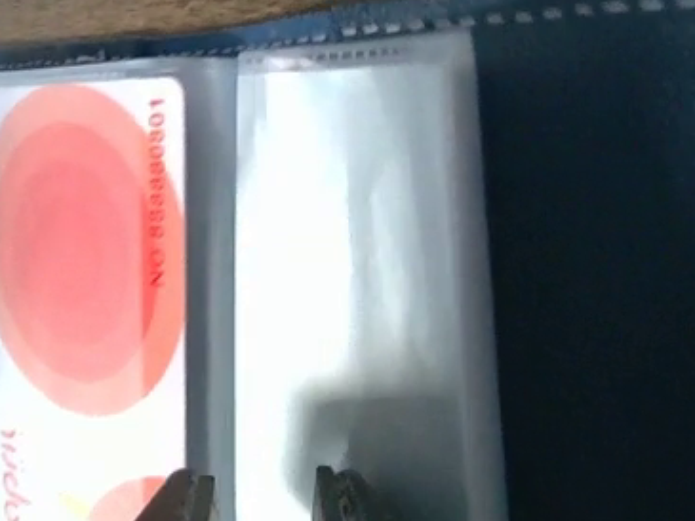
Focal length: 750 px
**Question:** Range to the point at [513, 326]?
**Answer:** 9.1 cm

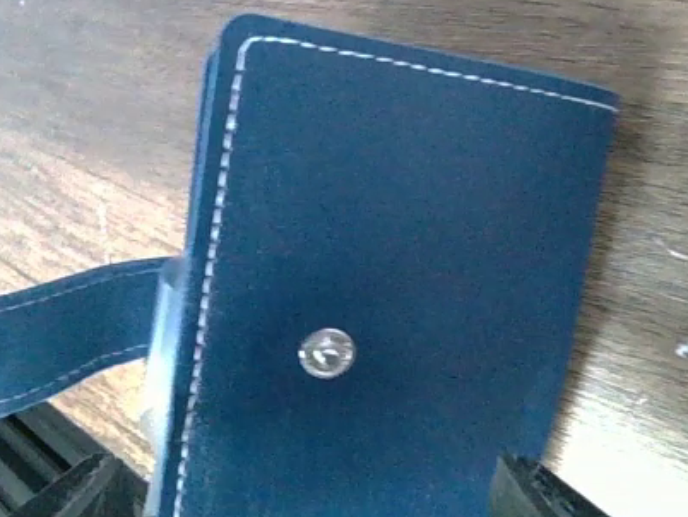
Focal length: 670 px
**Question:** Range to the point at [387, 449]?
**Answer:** 11.8 cm

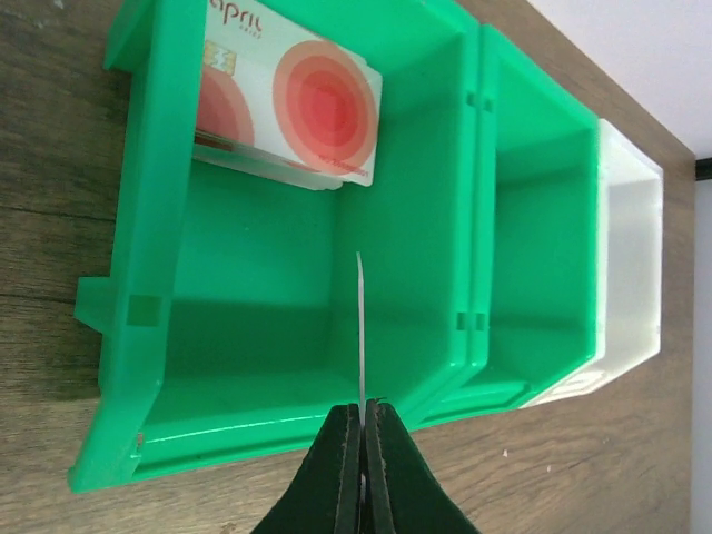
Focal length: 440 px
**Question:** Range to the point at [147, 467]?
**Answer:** 13.5 cm

